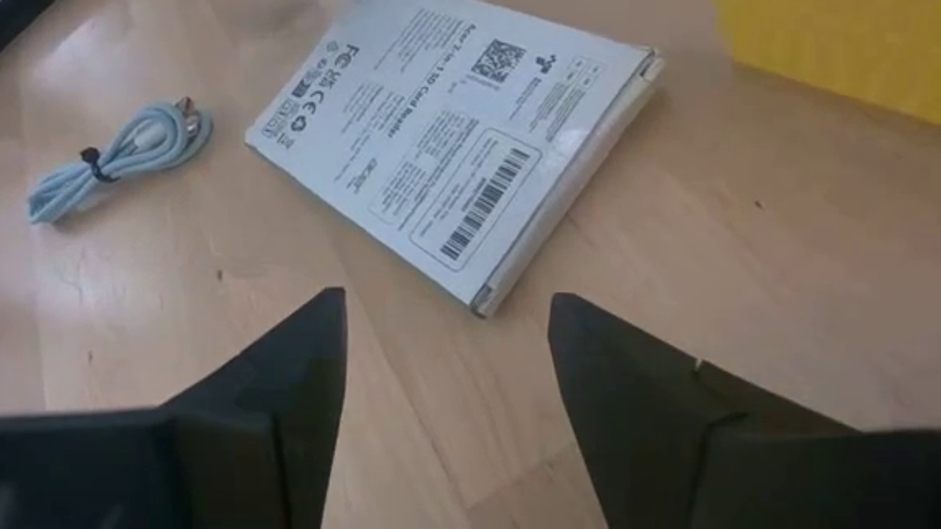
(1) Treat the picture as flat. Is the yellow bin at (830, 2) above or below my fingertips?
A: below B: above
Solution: B
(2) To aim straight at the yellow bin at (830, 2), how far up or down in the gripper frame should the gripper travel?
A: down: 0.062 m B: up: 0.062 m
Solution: B
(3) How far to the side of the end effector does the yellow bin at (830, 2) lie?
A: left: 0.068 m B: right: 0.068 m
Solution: B
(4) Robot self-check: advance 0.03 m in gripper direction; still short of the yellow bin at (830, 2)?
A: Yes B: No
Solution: B
